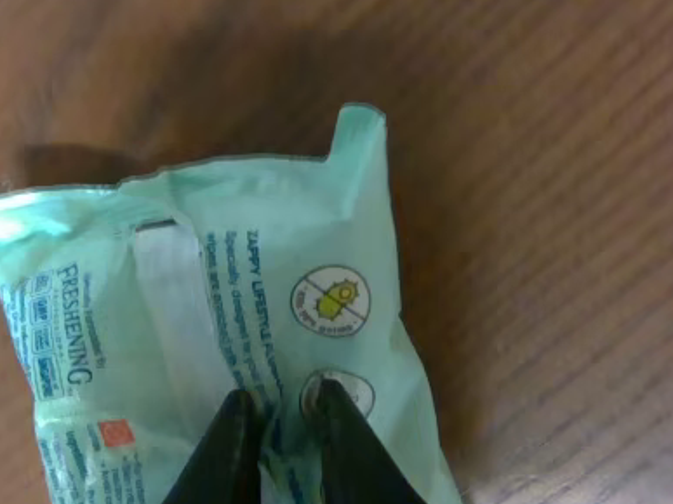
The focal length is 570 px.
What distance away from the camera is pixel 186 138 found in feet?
0.38

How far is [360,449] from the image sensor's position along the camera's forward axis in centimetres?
7.2

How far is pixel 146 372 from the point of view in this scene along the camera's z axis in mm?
97

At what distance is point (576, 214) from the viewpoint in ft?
0.36

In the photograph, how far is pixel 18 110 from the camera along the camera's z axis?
11.9 cm

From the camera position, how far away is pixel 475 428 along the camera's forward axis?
112mm

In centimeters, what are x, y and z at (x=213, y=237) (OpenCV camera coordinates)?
(-2.1, -0.3, 9.4)

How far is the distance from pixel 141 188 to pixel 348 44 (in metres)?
0.05

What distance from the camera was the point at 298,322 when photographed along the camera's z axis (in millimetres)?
95

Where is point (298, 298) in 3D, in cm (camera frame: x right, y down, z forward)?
(-0.7, 0.8, 9.4)

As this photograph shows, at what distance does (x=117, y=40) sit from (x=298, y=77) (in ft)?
0.14

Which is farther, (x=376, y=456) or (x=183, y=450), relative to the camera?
(x=183, y=450)

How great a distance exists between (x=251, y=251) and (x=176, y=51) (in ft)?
0.17

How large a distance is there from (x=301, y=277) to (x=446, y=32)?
2.19 inches

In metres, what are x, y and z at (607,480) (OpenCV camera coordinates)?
(0.049, 0.042, 0.111)

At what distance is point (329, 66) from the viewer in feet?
0.37

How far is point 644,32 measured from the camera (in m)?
0.11

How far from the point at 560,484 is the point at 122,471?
0.08 meters

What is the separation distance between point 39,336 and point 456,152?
86 mm

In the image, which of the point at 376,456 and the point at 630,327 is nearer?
the point at 376,456
